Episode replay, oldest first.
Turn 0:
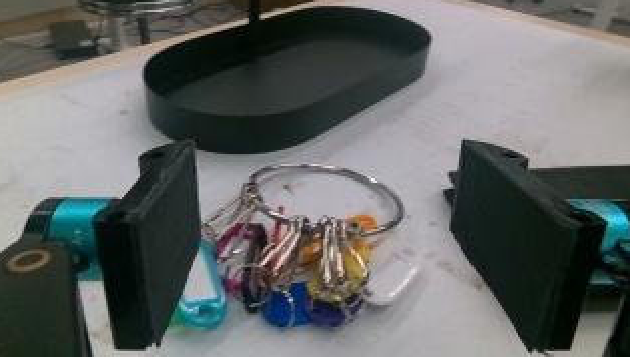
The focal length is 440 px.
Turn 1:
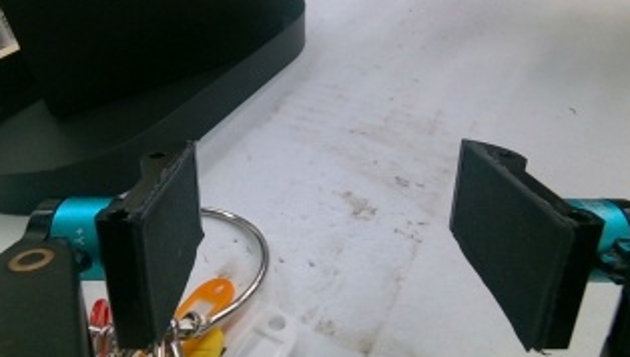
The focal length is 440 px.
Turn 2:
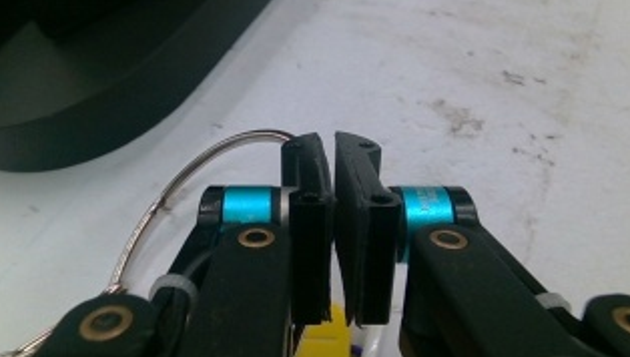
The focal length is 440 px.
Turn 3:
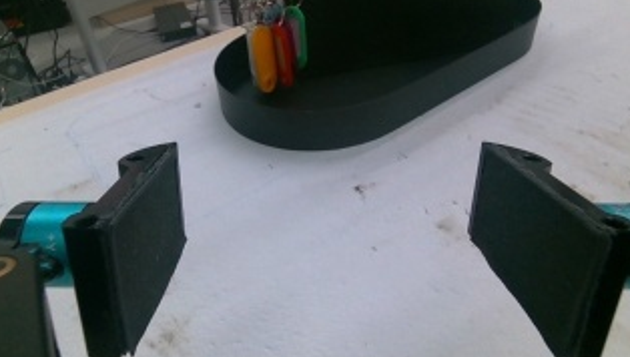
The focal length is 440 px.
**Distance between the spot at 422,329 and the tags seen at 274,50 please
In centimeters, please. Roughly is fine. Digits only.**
21

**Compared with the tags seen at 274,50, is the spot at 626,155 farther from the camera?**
Nope.

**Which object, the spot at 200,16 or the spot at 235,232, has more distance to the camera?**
spot at 200,16

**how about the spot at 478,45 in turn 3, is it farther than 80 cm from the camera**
Nope.

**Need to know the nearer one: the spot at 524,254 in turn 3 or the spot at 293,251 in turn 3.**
spot at 524,254 in turn 3

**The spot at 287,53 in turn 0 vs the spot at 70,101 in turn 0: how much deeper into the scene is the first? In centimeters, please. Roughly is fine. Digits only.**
11

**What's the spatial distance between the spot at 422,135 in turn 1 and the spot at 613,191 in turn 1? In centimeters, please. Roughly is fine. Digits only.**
10

